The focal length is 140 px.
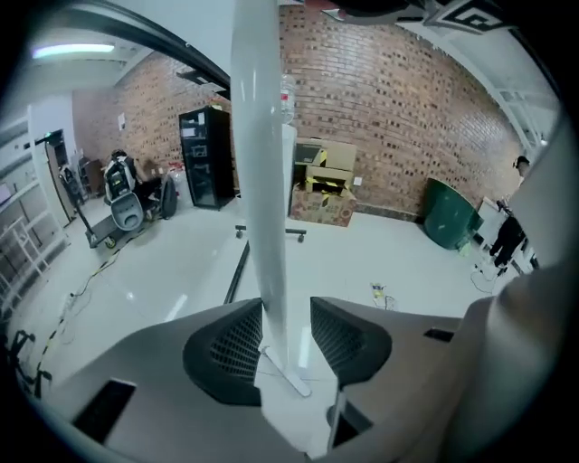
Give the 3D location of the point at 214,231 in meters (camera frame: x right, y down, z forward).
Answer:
(-0.611, 0.049, 1.121)

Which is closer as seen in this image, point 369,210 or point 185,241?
point 185,241

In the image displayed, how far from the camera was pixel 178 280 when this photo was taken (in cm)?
68.5

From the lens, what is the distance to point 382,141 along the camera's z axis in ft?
3.740

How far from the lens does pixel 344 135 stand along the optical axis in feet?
3.907

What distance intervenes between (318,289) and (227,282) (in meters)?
0.533

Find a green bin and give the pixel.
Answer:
[445, 212]

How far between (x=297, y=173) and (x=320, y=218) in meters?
0.495

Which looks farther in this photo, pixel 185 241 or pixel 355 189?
pixel 355 189

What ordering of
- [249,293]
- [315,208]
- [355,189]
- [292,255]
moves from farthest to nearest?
[355,189]
[315,208]
[292,255]
[249,293]

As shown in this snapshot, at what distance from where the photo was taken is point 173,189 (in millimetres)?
1197

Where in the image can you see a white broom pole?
(262,163)

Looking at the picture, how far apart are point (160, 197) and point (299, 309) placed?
5.614ft

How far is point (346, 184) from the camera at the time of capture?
1084mm

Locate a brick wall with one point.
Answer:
(399, 108)

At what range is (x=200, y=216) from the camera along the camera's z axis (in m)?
1.300

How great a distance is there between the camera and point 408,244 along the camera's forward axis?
43.39 inches

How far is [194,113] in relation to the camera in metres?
0.894

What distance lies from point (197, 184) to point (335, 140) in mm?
1513

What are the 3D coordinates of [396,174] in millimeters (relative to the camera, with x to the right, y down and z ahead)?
(1320, -597, 1288)
